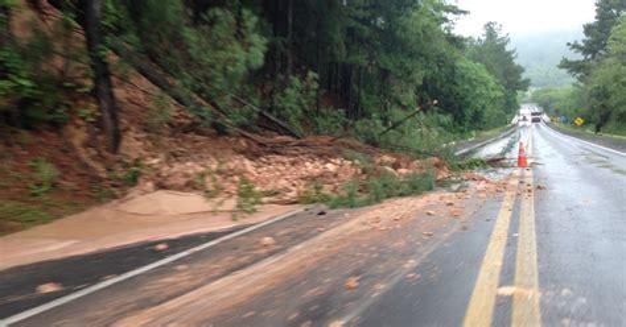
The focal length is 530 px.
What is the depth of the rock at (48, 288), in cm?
515.6
